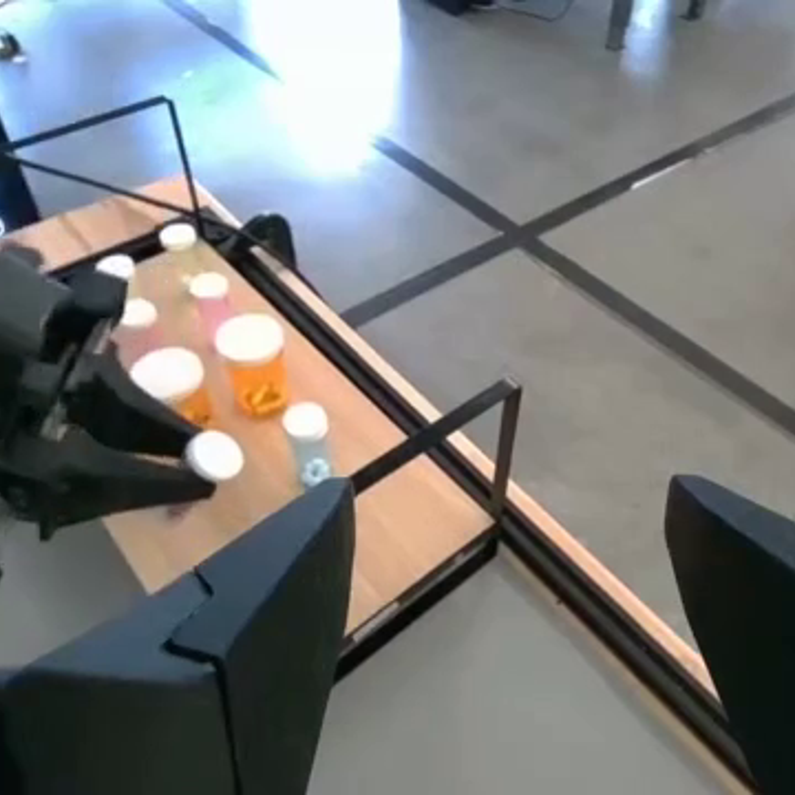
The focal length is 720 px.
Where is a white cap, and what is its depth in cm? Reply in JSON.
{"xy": [250, 338], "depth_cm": 48.8}
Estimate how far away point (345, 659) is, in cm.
43.6
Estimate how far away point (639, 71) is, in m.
2.970
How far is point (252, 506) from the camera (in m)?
0.474
